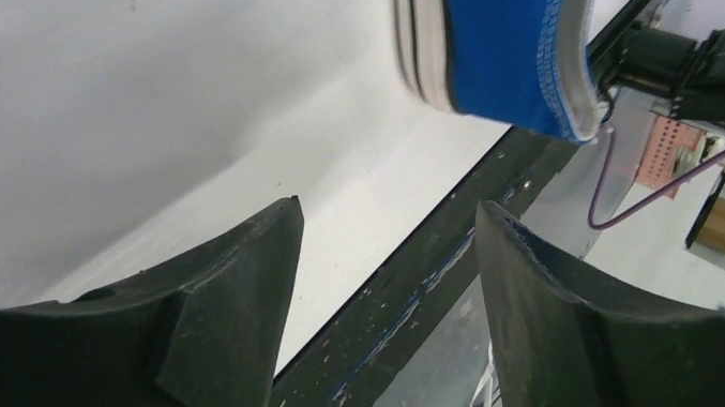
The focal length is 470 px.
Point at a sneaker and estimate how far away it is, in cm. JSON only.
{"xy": [503, 10], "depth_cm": 16.4}
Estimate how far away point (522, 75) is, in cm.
18.0
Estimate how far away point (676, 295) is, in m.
2.351
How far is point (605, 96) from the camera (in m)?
0.462
